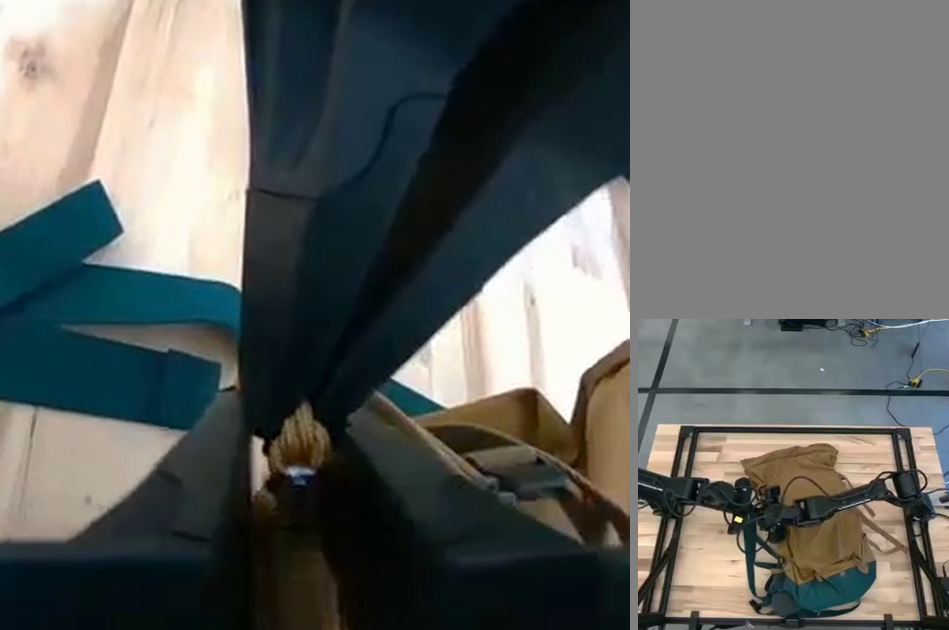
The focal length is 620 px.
depth to the surface at (581, 54)	0.086 metres.
the surface at (619, 274) camera depth	0.443 metres.
larger camera distance the surface at (453, 369) or the surface at (343, 202)	The surface at (453, 369).
measured depth of the surface at (66, 441)	0.185 metres.
